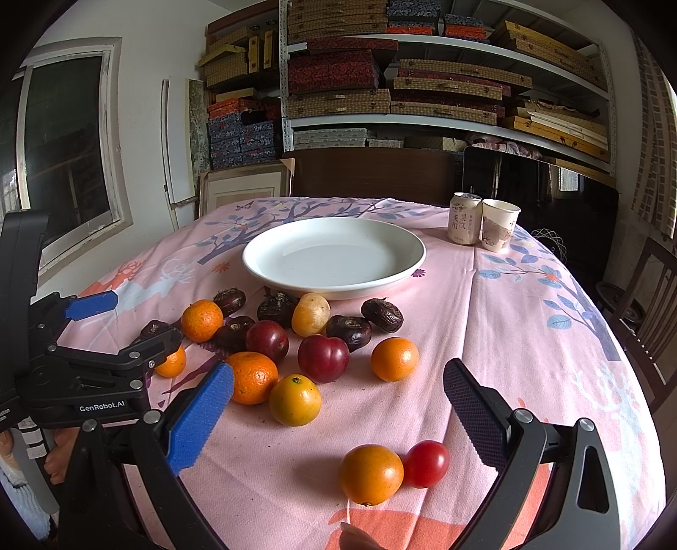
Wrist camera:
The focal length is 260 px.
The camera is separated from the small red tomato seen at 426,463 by 0.118 meters.
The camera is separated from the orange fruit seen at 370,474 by 0.109 meters.
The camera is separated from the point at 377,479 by 0.107 meters.
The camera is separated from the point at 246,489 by 0.119 meters.
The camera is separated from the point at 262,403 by 0.184 meters.
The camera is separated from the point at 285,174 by 1.252 meters.
